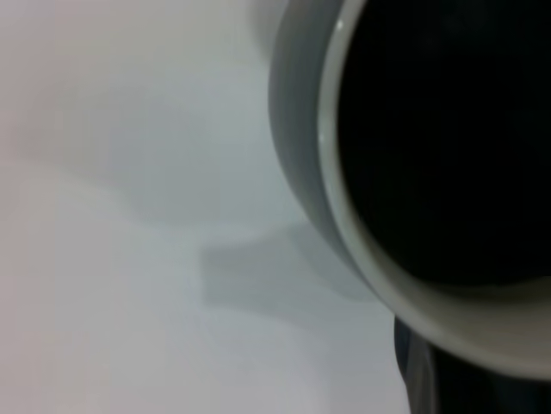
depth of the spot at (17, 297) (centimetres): 19
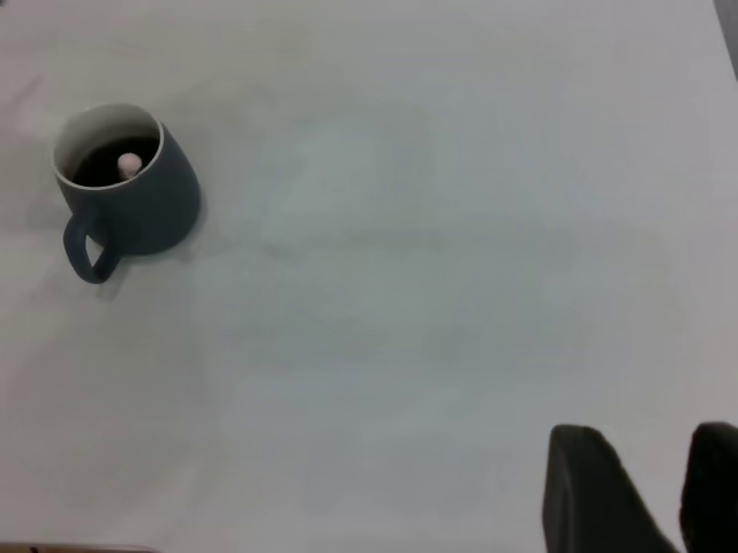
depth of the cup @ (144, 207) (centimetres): 51
